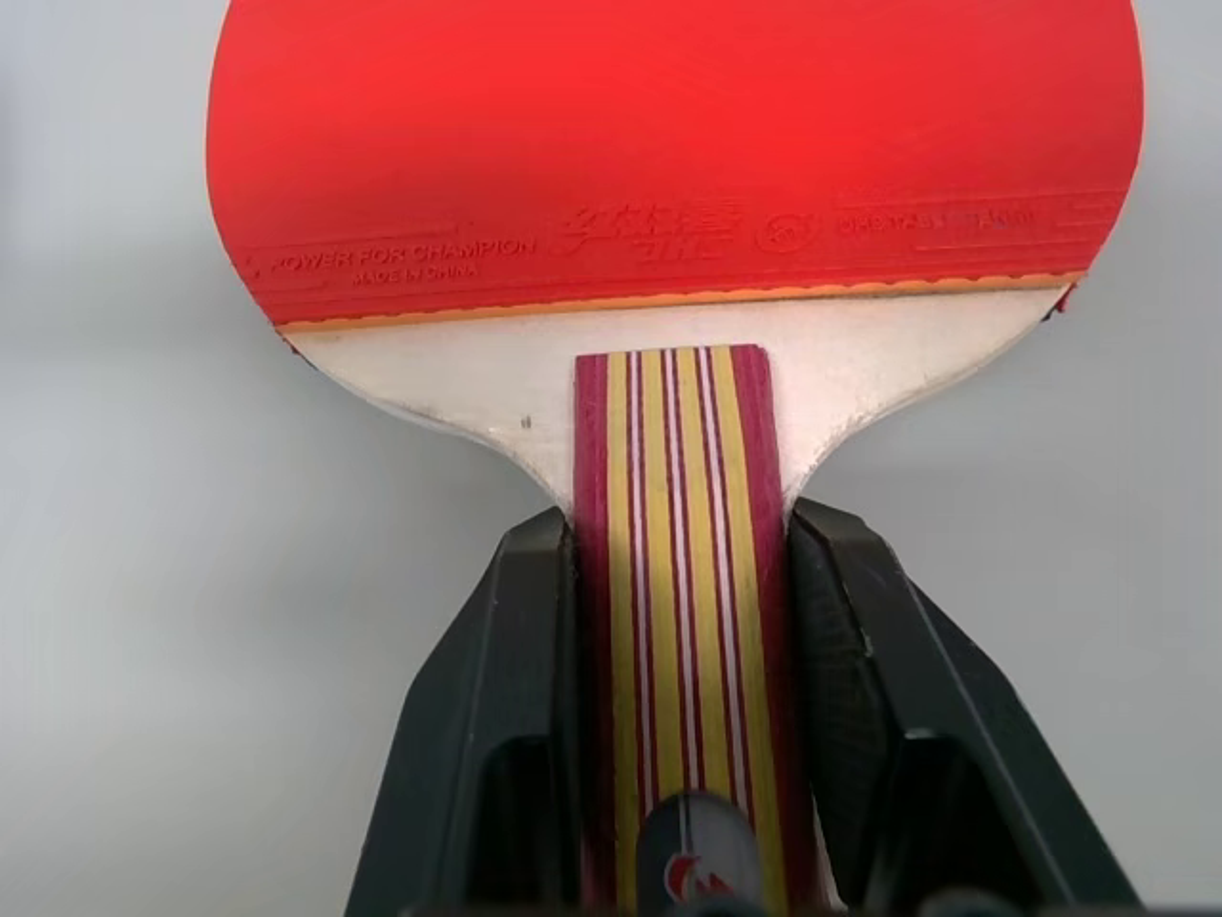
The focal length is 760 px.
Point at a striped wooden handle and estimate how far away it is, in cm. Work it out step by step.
Position in the image: (676, 505)
Edges: (595, 635), (785, 628)
Size in the image = sqrt((785 - 595)^2 + (635 - 628)^2) = 190 px
True size ≈ 2.0 cm
Distance = focal length * true size / size in the image = 760 * 2.0 / 190 = 8.0 cm
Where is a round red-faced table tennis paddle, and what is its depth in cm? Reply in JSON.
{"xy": [646, 247], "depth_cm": 10.2}
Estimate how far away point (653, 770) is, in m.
0.073
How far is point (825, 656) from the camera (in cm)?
7.0
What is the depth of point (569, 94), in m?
0.106
